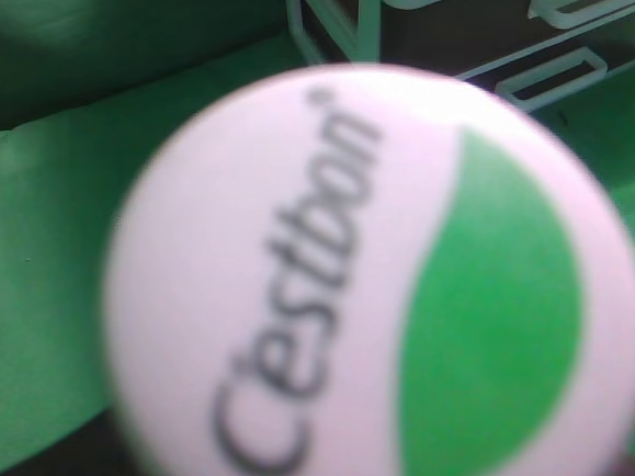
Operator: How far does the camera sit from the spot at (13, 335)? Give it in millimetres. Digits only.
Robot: 428
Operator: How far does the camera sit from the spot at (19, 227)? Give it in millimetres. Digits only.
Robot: 469
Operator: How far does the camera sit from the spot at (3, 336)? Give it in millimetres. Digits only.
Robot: 429
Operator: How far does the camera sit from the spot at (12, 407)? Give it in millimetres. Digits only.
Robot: 400
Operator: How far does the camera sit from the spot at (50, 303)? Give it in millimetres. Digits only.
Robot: 436
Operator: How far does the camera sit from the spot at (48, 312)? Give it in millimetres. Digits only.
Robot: 434
